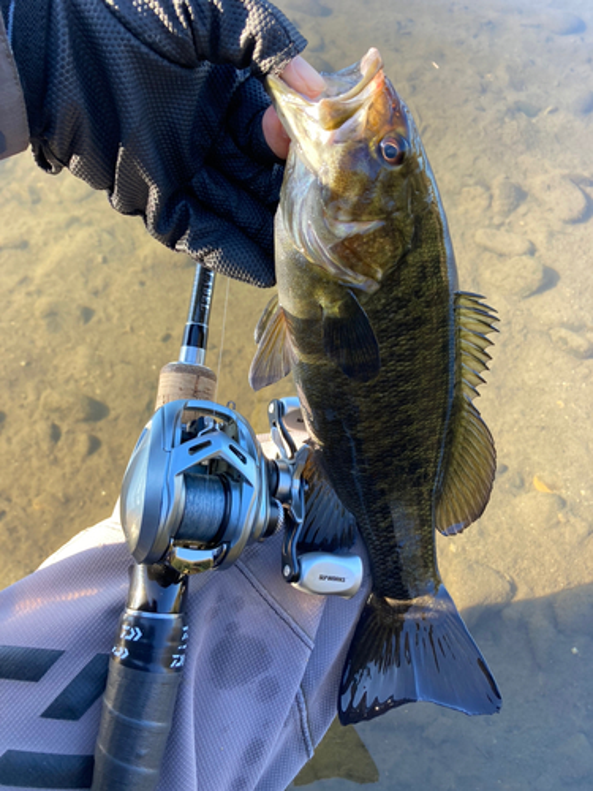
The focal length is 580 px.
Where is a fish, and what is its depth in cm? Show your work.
Position in the image: (383, 380)
Opposite edges: (340, 71), (421, 698)
Apparent size = sqrt((421 - 340)^2 + (698 - 71)^2) = 632 px
Real size: about 30.2 cm
Distance = focal length * real size / apparent size = 580 * 30.2 / 632 = 27.7 cm
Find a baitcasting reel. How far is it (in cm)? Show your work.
Position in the image: (222, 494)
Opposite edges: (136, 450), (361, 567)
Apparent size = sqrt((361 - 136)^2 + (567 - 450)^2) = 254 px
Real size: about 9.6 cm
Distance = focal length * real size / apparent size = 580 * 9.6 / 254 = 21.9 cm
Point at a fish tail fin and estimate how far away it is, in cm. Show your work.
Position in the image: (413, 660)
Opposite edges: (347, 658), (484, 662)
Apparent size = sqrt((484 - 347)^2 + (662 - 658)^2) = 137 px
Real size: about 7.3 cm
Distance = focal length * real size / apparent size = 580 * 7.3 / 137 = 30.9 cm
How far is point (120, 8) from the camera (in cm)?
22.6
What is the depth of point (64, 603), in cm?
25.8
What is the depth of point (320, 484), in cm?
30.5
